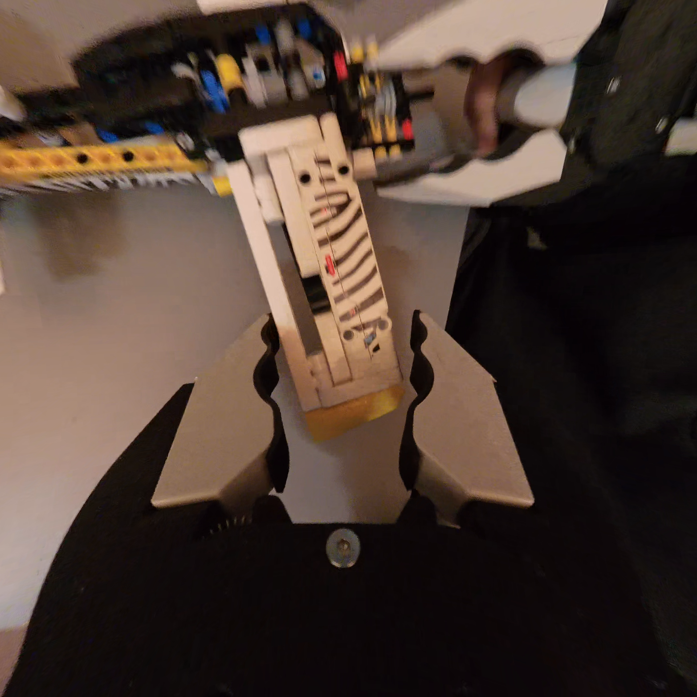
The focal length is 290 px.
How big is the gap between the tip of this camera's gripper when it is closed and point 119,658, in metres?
0.13

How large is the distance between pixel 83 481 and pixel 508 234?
0.43m

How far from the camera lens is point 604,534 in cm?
5.6

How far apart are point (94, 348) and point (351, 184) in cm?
15.8

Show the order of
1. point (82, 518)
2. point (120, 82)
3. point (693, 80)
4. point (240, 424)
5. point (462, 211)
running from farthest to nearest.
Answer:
point (462, 211) → point (693, 80) → point (120, 82) → point (240, 424) → point (82, 518)

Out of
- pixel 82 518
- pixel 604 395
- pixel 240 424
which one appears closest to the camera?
pixel 82 518

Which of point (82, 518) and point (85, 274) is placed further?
point (85, 274)

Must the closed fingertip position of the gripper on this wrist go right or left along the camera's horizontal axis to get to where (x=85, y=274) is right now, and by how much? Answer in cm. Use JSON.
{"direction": "left", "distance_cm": 14.0}

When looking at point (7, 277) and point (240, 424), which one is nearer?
point (240, 424)

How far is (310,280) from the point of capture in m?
0.12

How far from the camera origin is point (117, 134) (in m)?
0.11

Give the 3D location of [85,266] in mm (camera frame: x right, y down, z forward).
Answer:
(-140, -44, 155)

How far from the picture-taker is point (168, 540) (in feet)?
0.18

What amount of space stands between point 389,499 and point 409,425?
0.676ft

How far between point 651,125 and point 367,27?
0.720 ft

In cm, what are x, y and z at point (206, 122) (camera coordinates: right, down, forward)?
(-5.1, -8.1, 10.5)

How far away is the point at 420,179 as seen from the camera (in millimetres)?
146

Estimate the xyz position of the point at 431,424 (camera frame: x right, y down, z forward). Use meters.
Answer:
(0.022, 0.020, 0.079)

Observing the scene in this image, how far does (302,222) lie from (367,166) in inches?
1.99

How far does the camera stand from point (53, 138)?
107mm

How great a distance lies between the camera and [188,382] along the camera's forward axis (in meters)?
0.18

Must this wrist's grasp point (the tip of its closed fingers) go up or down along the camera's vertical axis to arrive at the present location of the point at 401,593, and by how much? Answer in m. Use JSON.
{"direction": "down", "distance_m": 0.052}

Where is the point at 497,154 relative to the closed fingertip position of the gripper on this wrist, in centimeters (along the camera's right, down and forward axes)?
(7.9, -8.8, 0.2)

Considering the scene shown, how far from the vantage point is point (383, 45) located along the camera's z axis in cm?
24.4

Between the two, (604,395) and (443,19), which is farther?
(604,395)

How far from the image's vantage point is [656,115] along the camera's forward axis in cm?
14.6

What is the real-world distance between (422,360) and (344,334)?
0.04 m
